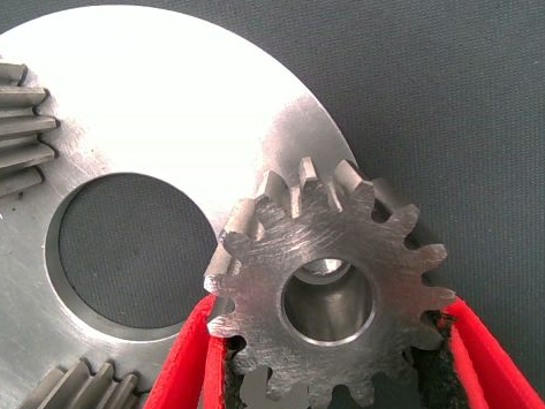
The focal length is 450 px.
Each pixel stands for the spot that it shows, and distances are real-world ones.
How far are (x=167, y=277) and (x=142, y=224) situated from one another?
0.02 m

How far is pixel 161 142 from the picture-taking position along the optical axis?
116 mm

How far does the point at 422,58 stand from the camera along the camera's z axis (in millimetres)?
115

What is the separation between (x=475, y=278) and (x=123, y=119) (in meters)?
0.11

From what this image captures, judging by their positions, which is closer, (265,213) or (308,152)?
(265,213)

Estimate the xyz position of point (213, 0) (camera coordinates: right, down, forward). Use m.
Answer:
(-0.015, -0.053, 0.114)

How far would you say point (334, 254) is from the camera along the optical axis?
72 millimetres

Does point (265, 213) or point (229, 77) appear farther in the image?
point (229, 77)

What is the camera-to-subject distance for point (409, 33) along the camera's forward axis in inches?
4.48

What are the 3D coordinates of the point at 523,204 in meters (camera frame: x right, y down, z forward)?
(0.071, 0.000, 0.123)

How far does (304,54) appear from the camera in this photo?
0.12 meters

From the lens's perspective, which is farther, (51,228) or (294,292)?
(51,228)

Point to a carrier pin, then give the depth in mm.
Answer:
(322, 270), 100 mm

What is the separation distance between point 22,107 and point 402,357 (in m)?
0.10

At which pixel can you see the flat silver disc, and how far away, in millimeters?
(179, 105), 113 millimeters

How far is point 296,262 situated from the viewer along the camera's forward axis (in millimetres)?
72

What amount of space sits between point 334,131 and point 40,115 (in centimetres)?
7.5

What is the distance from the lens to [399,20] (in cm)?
11.3

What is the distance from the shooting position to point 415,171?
122 millimetres
